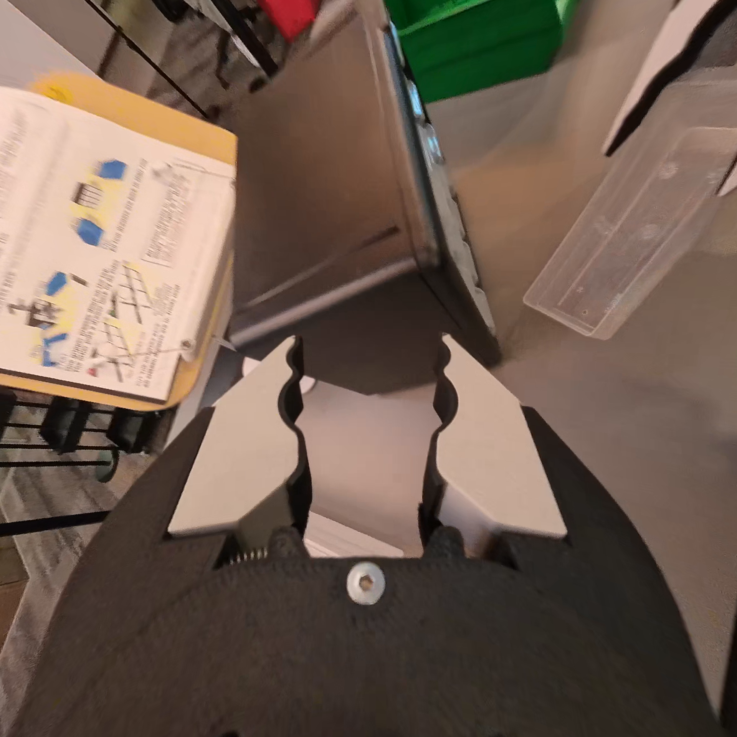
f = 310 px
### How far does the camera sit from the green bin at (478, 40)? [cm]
Roughly 36.6 cm from the viewpoint.

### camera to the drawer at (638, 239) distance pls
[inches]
Estimated at 7.8 in.

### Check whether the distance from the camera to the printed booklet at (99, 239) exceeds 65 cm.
no

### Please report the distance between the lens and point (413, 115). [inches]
Roughly 7.7 in.

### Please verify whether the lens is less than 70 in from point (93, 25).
no

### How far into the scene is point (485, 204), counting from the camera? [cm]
I'd estimate 38.5 cm.

